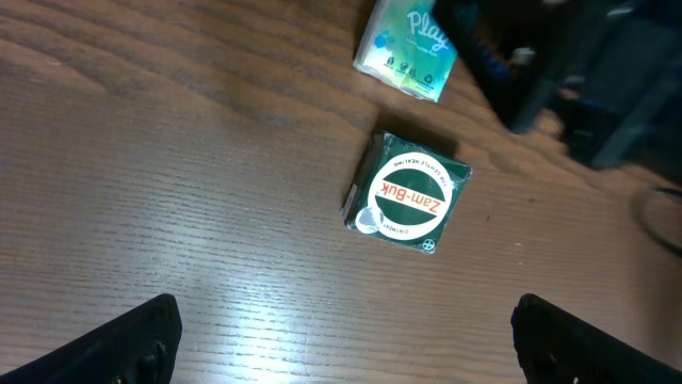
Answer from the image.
1. Need the left-right offset of the green pack located at x=410, y=180 wrt the fingertips. Report lengths in inches.
right 1.6
2. How far does the TCP still need to travel forward to reach the level of the green pack located at x=410, y=180? Report lengths in inches. Digits only.
4.7
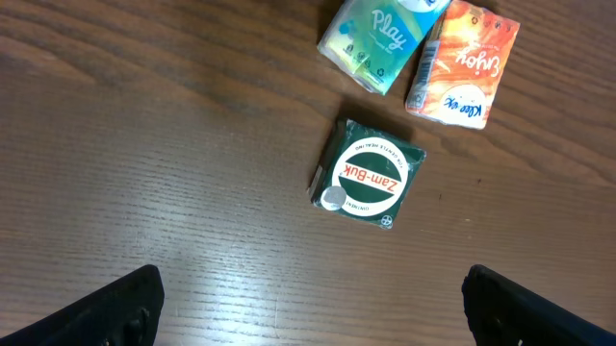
3. Need the left-right offset of the orange pack located at x=469, y=43 wrt the fingertips. Report lengths in inches.
right 4.1
4. How far does the TCP still need to travel forward to reach the level of the orange pack located at x=469, y=43? Report lengths in inches. Digits only.
5.8
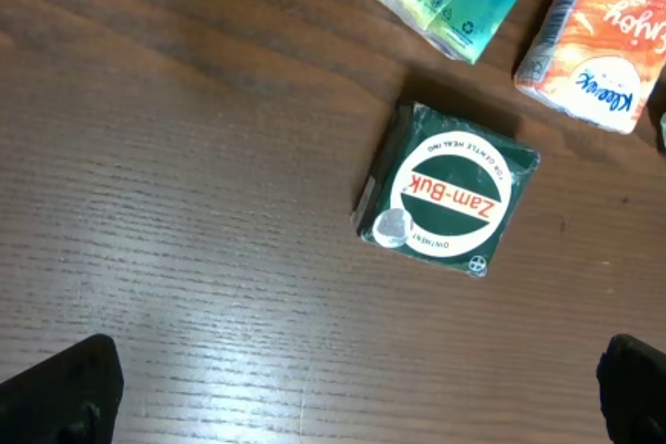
5. Need the left-right offset of the green Zam-Buk tin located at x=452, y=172 wrt the fingertips. Report lengths in inches.
right 1.6
6. How far does the TCP still need to travel forward to reach the level of the green Zam-Buk tin? Report lengths in inches. Digits only.
4.6
